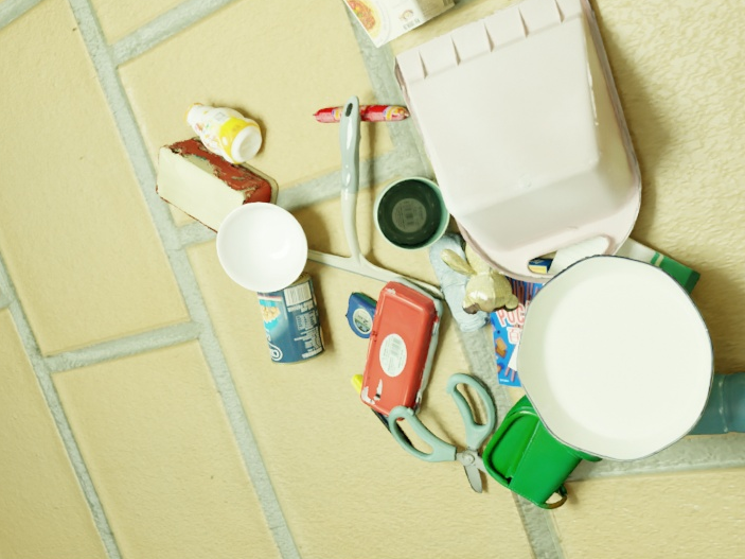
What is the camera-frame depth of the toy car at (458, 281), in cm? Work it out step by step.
Opposite edges: (441, 236), (473, 331)
Actual span across the line of sight ≈ 12.0 cm
Apparent span = √((473 - 441)² + (331 - 236)²) = 100 px
Focal length ≈ 970 px
Depth = focal length · actual span / apparent span = 970 · 12.0 / 100 = 116.4 cm
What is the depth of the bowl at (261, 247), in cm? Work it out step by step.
Opposite edges: (216, 247), (308, 247)
Actual span across the line of sight ≈ 12.1 cm
Apparent span = 308 - 216 = 92 px
Depth = focal length · actual span / apparent span = 970 · 12.1 / 92 = 127.6 cm
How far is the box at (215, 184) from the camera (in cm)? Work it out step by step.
Opposite edges: (163, 146), (271, 202)
Actual span across the line of sight ≈ 16.5 cm
Apparent span = √((271 - 163)² + (202 - 146)²) = 122 px
Depth = focal length · actual span / apparent span = 970 · 16.5 / 122 = 131.2 cm
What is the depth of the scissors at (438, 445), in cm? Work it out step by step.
Opposite edges: (474, 375), (474, 491)
Actual span across the line of sight ≈ 14.7 cm
Apparent span = 491 - 375 = 116 px
Depth = focal length · actual span / apparent span = 970 · 14.7 / 116 = 122.9 cm
